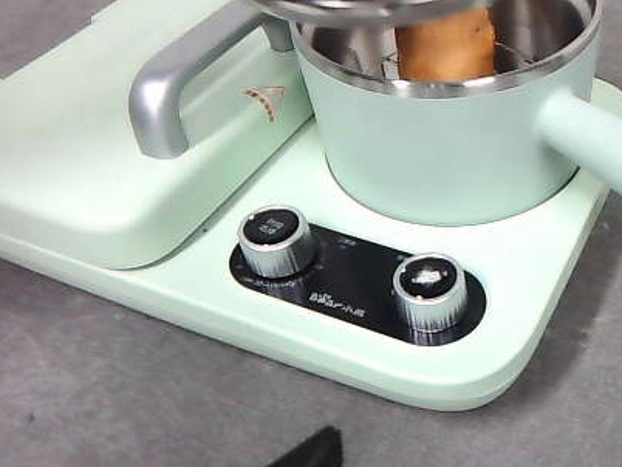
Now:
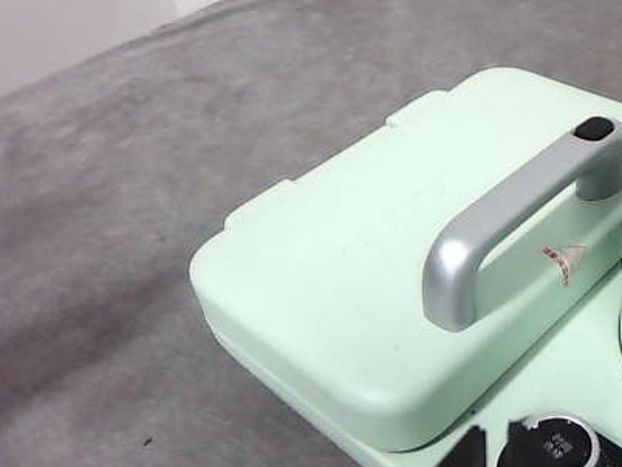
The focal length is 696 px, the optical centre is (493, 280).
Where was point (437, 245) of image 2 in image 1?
[135, 84]
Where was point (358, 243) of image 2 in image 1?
[72, 112]
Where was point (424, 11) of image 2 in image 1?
out of view
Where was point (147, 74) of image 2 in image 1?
out of view
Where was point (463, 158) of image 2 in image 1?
[167, 35]
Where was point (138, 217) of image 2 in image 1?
out of view
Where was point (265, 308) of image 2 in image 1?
out of view
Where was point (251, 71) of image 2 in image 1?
out of view
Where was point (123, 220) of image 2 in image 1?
out of view
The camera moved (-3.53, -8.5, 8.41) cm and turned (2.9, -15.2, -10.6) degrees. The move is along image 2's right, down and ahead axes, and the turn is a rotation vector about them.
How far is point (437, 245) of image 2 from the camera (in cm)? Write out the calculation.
In image 1: (135, 84)
Lens distortion: small
Corrected for the turn = (135, 84) rotated by (-2.9, 15.2, 10.6) degrees = (381, 96)
Shift in y = 96 - 245 = -149 px
Pixels from centre = 96 - 280 = -184 px
Depth = (focal length * move down - pixels from centre * move ahead) / shift = (696 * (-8.5) - (-184) * 8.41) / (-149) = (-5916 - (-1547.44)) / (-149) = -4368.56 / (-149) = 29.3 cm
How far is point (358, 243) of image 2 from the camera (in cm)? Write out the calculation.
In image 1: (72, 112)
Lens distortion: small
Corrected for the turn = (72, 112) rotated by (-2.9, 15.2, 10.6) degrees = (325, 114)
Shift in y = 114 - 243 = -129 px
Pixels from centre = 114 - 280 = -166 px
Depth = (focal length * move down - pixels from centre * move ahead) / shift = (696 * (-8.5) - (-166) * 8.41) / (-129) = (-5916 - (-1396.06)) / (-129) = -4519.94 / (-129) = 35.0 cm
